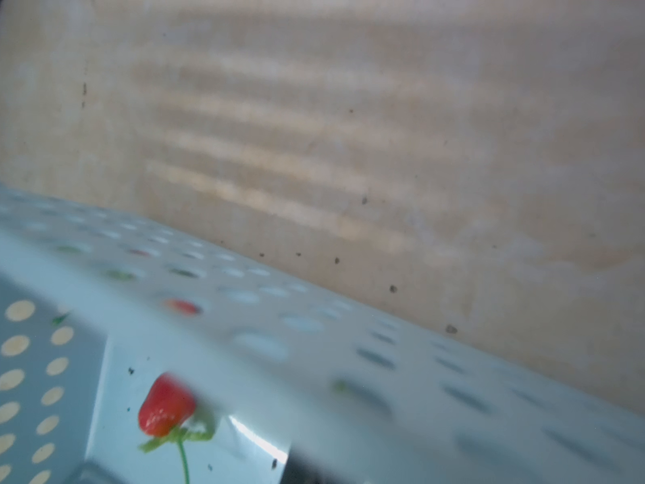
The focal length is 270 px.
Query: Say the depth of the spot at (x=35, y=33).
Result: About 6.3 inches.
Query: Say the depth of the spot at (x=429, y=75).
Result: About 3.6 inches.
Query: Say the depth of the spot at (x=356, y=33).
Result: About 3.9 inches.
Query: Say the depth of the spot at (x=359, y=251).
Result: About 3.9 inches.
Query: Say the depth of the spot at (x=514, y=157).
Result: About 3.3 inches.
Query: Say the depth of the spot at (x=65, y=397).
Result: About 5.0 inches.
